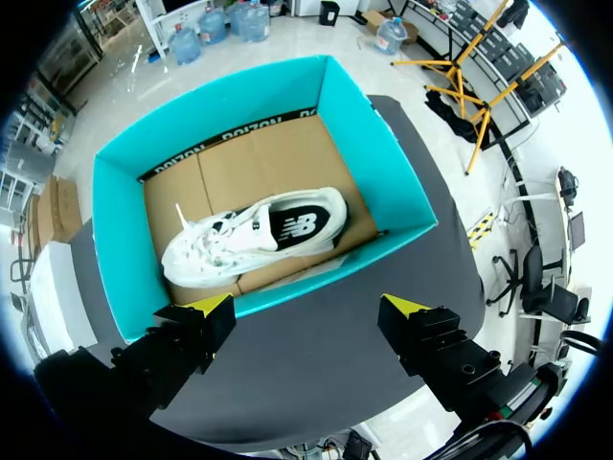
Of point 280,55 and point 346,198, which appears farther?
point 280,55

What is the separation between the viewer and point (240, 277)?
0.311 meters

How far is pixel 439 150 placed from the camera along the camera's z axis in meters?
1.336

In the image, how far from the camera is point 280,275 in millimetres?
318

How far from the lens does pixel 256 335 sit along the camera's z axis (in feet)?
0.999

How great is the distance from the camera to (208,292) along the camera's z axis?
29.9cm

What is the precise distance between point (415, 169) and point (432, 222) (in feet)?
0.772

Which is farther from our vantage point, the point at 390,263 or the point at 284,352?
the point at 390,263

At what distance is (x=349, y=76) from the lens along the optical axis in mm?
219

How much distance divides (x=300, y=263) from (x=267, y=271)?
0.054 metres

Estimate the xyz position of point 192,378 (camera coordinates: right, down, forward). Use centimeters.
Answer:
(-23.4, 30.6, 27.1)

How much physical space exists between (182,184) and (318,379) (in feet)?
1.464

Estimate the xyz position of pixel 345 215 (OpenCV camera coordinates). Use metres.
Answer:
(0.043, -0.013, 0.235)

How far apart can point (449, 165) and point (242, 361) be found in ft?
5.937

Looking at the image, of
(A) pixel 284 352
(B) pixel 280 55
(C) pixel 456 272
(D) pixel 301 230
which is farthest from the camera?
(B) pixel 280 55

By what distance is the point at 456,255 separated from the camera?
367 mm

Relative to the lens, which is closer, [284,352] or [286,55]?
[284,352]

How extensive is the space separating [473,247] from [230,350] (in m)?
1.744

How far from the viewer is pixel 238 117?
0.296 metres

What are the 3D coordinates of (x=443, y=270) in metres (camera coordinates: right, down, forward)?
(0.291, 0.096, 0.358)

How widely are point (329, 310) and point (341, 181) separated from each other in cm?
22.5

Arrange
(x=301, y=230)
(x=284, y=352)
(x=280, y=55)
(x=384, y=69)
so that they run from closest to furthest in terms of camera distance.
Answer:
1. (x=301, y=230)
2. (x=284, y=352)
3. (x=280, y=55)
4. (x=384, y=69)

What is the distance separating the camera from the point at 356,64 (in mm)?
1408
